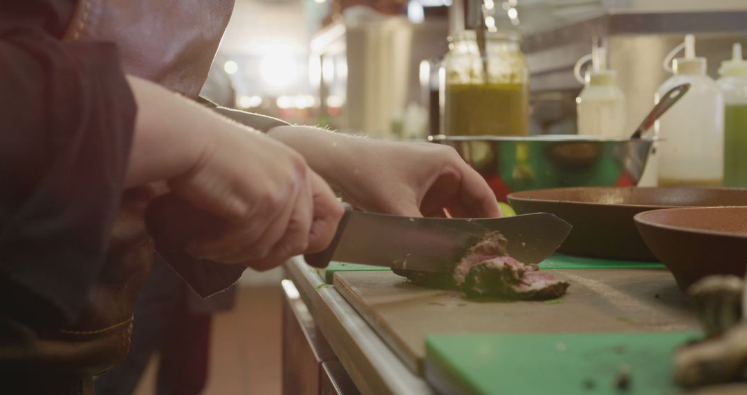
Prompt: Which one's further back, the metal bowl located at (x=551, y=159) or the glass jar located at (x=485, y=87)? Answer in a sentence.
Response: Comparing the metal bowl located at (x=551, y=159) with the glass jar located at (x=485, y=87), the object at greater depth is the glass jar.

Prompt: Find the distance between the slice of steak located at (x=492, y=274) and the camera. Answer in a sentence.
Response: Seen from the camera, the slice of steak located at (x=492, y=274) lies at a depth of 95.0 centimeters.

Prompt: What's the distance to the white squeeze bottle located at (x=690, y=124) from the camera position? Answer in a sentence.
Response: The white squeeze bottle located at (x=690, y=124) lies at roughly 142.6 centimeters from the camera.

